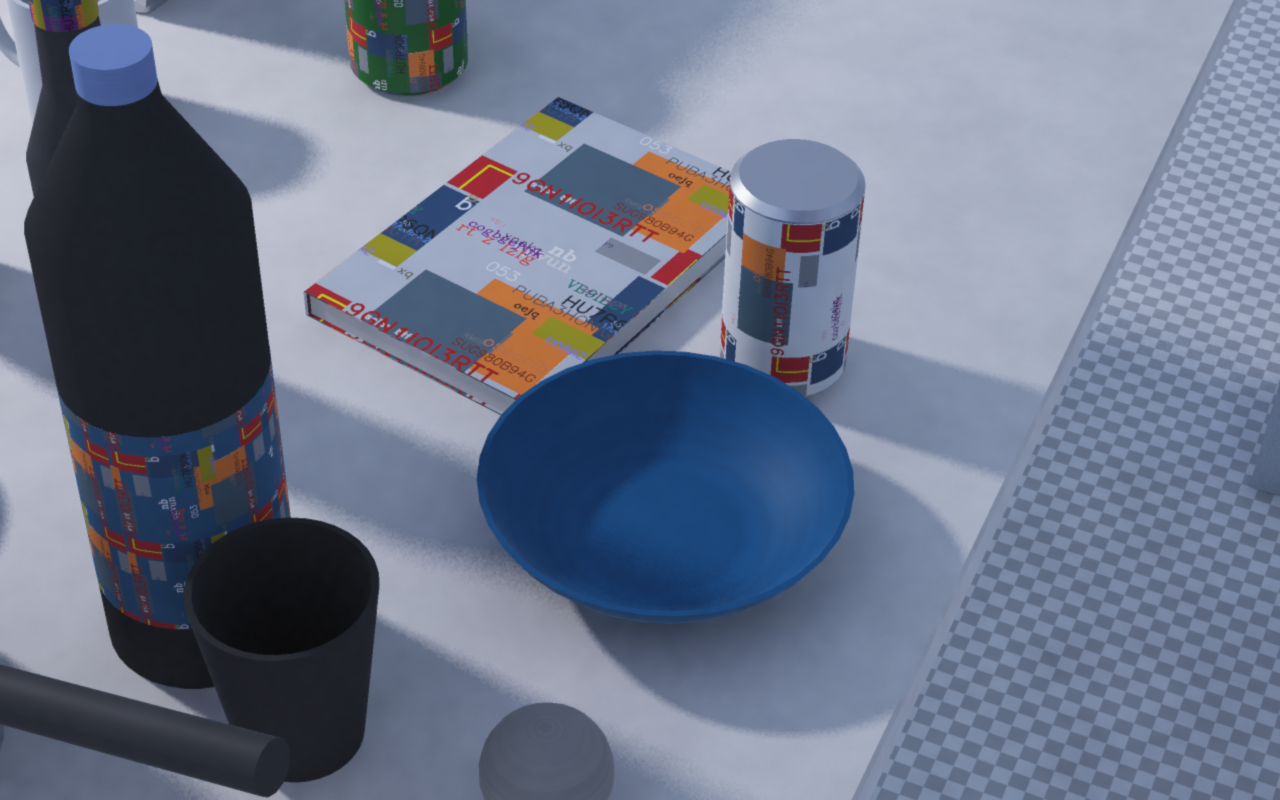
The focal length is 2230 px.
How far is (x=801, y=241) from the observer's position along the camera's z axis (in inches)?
42.13

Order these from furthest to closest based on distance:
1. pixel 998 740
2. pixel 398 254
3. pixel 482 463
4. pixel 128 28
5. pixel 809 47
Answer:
pixel 998 740 > pixel 809 47 > pixel 398 254 > pixel 482 463 > pixel 128 28

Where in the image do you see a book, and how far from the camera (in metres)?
(533,257), 1.199 metres

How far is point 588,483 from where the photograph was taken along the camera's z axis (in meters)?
1.09

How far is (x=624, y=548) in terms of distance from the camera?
3.476 ft

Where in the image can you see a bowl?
(665, 485)

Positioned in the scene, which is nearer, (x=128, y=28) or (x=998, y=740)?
(x=128, y=28)

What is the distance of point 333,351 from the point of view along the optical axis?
1.17 meters

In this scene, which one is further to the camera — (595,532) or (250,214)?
(595,532)

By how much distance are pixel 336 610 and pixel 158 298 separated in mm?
184

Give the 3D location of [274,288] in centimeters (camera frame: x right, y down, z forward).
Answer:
(-19.7, -6.0, 120.2)

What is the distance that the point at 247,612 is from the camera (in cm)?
96.1

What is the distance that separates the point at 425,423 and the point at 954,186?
1.163 ft

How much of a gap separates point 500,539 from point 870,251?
1.077 ft

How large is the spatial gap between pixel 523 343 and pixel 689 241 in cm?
12.2

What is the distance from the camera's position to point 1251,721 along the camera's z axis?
1.90 meters

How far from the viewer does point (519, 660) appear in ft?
3.32

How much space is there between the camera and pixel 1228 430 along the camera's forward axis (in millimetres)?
2171

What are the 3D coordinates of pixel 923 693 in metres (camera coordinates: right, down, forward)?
(0.244, 0.253, 1.919)
